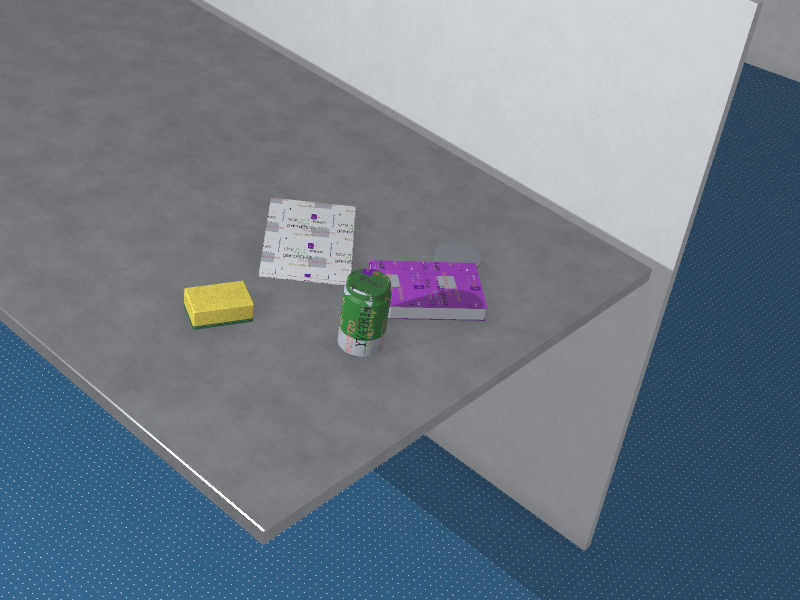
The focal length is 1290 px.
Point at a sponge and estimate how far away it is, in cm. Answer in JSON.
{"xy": [218, 305], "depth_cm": 205.5}
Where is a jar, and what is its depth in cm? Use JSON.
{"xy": [364, 312], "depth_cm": 199.3}
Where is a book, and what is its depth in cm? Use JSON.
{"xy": [433, 290], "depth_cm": 217.4}
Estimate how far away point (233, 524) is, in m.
2.828
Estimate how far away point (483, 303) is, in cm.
216.3
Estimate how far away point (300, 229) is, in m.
2.295
